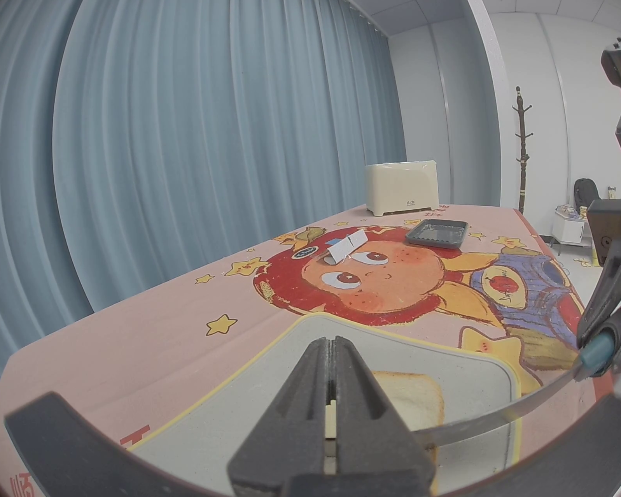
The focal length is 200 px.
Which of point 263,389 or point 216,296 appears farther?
point 216,296

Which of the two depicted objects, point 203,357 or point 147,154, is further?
point 147,154

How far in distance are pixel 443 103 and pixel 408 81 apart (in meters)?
0.579

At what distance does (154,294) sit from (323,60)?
1763mm

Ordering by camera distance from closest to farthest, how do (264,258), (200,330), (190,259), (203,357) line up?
(203,357) < (200,330) < (264,258) < (190,259)

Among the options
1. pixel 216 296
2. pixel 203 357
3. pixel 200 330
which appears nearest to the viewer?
pixel 203 357

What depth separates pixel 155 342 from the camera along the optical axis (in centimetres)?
18.9

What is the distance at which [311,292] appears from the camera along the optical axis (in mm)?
254

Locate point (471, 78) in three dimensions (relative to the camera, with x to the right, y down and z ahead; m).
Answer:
(1.892, -2.039, 1.482)

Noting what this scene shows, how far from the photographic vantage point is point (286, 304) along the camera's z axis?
9.41 inches

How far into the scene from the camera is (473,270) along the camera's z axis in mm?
226

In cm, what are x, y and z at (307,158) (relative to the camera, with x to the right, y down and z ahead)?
(-2.5, -57.3, 122.8)

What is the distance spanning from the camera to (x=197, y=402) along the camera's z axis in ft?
0.399

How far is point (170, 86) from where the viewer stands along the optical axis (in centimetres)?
59.7

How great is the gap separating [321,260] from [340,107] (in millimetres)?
1553

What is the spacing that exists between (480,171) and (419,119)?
1039 mm

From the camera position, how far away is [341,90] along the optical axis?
4.441 feet

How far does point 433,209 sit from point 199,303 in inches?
25.98

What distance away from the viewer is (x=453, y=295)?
19.2 cm

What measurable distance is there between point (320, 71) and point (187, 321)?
1687 millimetres

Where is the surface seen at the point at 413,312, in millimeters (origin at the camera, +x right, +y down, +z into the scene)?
(103, 66, 184)

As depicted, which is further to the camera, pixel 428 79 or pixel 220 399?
pixel 428 79

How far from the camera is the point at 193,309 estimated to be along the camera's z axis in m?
0.251
